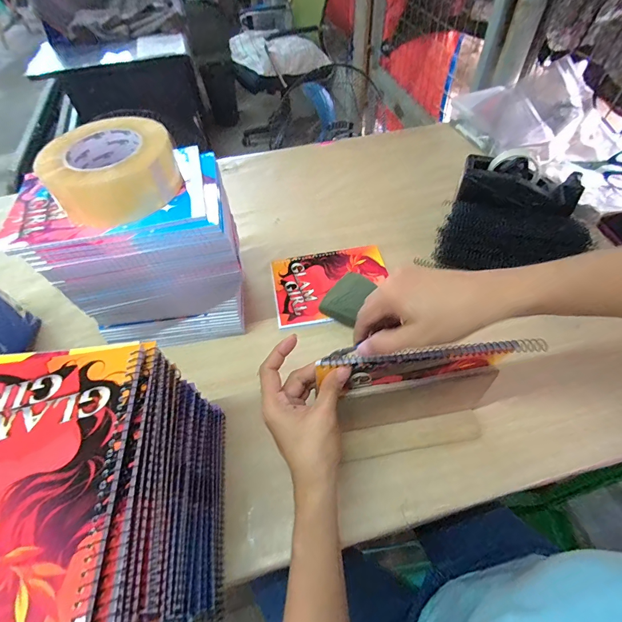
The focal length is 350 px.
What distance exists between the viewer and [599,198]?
772 mm

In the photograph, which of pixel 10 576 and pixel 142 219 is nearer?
pixel 10 576

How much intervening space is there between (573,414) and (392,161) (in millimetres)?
643

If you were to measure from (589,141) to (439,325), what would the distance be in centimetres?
88.6

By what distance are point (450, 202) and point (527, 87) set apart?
535mm

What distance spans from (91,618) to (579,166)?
1075 mm

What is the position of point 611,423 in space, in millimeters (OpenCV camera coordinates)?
(394, 148, 454)

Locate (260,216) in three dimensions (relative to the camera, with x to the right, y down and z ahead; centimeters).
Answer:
(-10.5, -19.7, 72.7)

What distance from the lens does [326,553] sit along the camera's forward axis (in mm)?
281

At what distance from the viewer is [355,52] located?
80.49 inches

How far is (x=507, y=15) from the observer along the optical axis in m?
0.884

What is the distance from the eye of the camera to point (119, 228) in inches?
13.99

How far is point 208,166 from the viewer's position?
435 mm

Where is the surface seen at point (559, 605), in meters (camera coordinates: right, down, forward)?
(0.150, 0.178, 0.209)

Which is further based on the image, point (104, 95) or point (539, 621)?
point (104, 95)

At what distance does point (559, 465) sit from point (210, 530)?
40.8 cm

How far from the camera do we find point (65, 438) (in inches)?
9.13

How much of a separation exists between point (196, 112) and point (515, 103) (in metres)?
1.903

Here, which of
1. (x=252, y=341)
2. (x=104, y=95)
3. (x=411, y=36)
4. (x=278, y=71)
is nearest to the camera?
(x=252, y=341)

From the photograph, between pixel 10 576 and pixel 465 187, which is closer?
pixel 10 576

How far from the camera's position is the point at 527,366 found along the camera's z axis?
18.87 inches

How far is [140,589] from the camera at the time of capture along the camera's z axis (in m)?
0.222

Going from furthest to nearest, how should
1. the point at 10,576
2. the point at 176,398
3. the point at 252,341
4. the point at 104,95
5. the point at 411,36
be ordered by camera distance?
1. the point at 104,95
2. the point at 411,36
3. the point at 252,341
4. the point at 176,398
5. the point at 10,576
